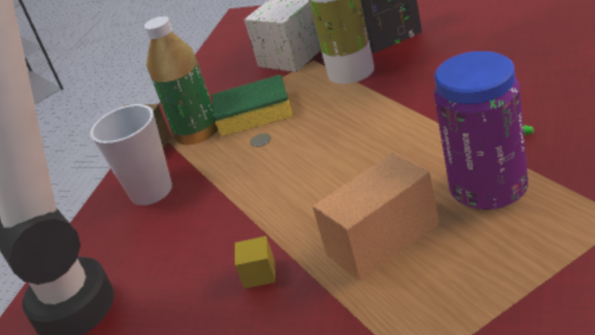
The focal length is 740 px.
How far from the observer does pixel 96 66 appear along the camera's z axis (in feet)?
9.218

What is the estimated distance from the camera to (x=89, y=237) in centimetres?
80.1

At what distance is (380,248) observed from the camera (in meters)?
0.657

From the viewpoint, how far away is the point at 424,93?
2.864 ft

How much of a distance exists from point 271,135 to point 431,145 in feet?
0.631

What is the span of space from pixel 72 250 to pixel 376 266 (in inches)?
10.59

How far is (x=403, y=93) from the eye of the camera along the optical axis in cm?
88.3

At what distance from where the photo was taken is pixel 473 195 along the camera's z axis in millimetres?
683

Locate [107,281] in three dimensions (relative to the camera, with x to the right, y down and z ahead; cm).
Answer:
(-18.2, 11.0, 70.2)

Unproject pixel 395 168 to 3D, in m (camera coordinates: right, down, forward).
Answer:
(0.087, 0.001, 0.672)

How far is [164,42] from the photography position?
0.835m

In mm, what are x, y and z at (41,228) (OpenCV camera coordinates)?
(-220, 53, 619)

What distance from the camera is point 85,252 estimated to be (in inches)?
30.76

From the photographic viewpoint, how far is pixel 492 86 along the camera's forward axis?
0.615m

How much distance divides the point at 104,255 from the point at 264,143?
0.224 meters
